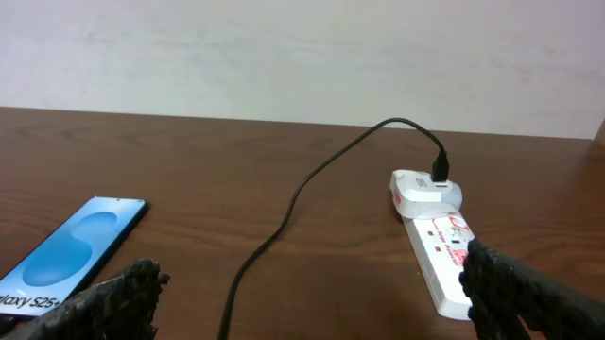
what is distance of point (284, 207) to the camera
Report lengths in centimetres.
approximately 38.1 cm

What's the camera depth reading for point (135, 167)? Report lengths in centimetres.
approximately 44.1 cm

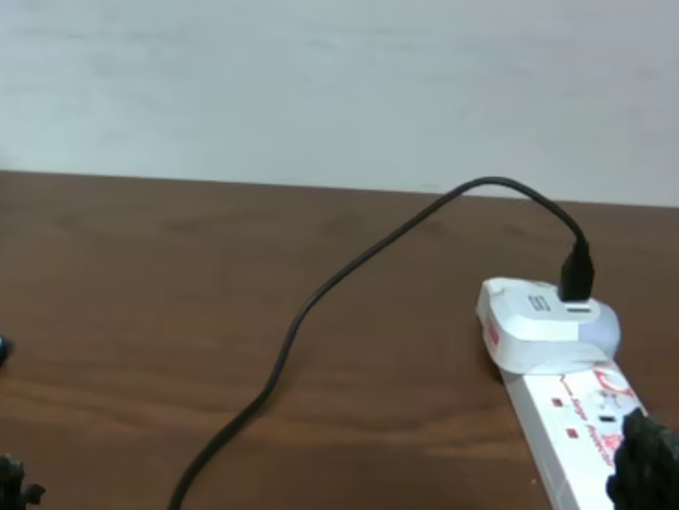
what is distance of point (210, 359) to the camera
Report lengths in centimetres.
approximately 36.3 cm

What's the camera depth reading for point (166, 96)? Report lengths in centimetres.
approximately 57.4 cm

